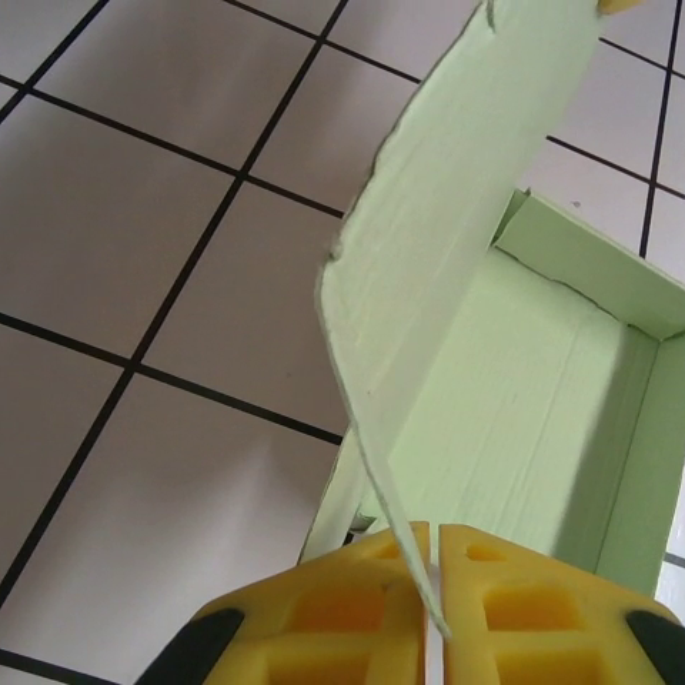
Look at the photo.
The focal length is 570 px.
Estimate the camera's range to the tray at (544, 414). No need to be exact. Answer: Approximately 25 cm
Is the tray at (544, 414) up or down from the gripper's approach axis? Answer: Down
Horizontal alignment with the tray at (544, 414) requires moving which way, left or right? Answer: Right
